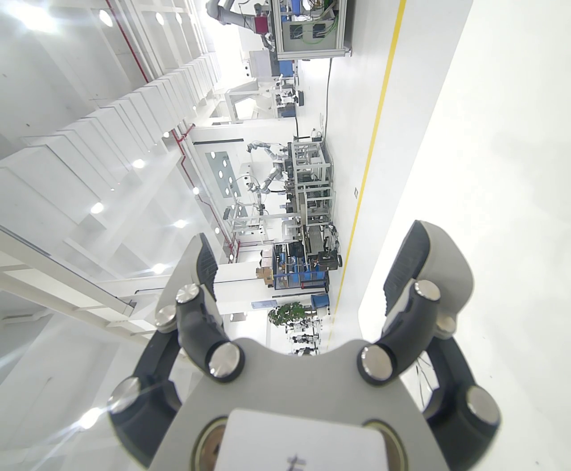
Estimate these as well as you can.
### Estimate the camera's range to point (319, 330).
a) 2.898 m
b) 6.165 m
b)

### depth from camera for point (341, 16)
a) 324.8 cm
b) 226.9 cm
b)

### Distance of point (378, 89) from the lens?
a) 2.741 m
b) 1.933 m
b)

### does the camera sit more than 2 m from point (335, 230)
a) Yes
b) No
a)

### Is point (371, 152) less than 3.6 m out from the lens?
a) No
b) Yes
b)

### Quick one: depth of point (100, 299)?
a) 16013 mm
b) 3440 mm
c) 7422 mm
b)

